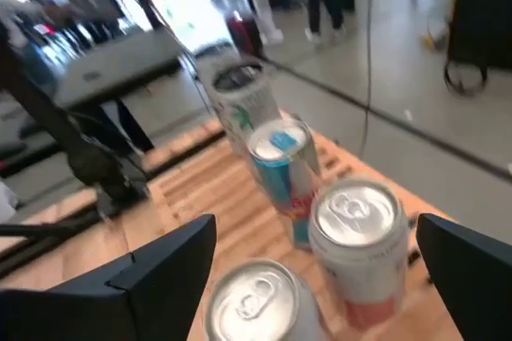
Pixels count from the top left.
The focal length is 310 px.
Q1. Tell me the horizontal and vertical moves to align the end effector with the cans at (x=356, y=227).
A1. Right by 0.029 meters / down by 0.043 meters

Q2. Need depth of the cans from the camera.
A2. 0.189 meters

